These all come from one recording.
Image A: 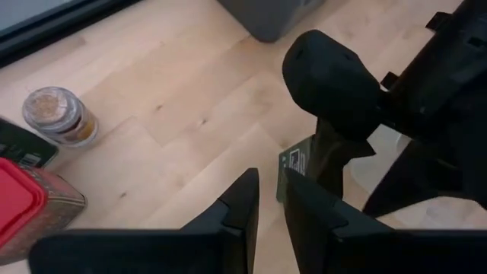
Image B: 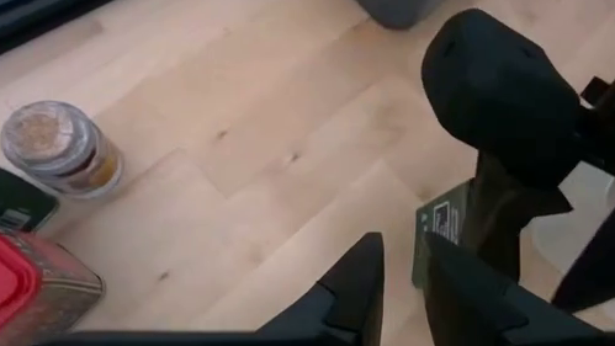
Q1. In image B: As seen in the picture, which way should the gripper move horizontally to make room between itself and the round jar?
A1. right

